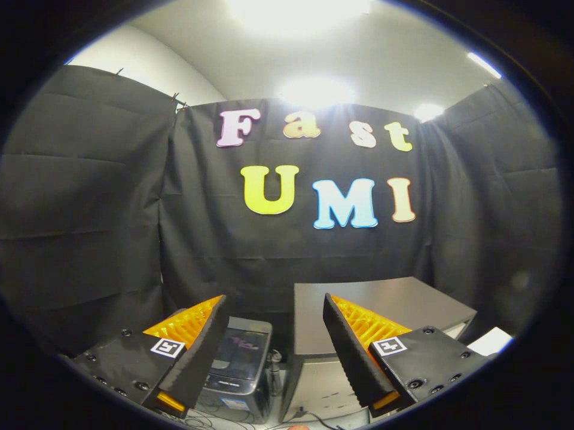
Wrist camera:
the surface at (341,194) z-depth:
106.0 cm
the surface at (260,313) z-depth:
97.7 cm
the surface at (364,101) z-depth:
239.3 cm
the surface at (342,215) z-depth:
104.5 cm
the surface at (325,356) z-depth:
20.2 cm
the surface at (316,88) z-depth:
225.5 cm
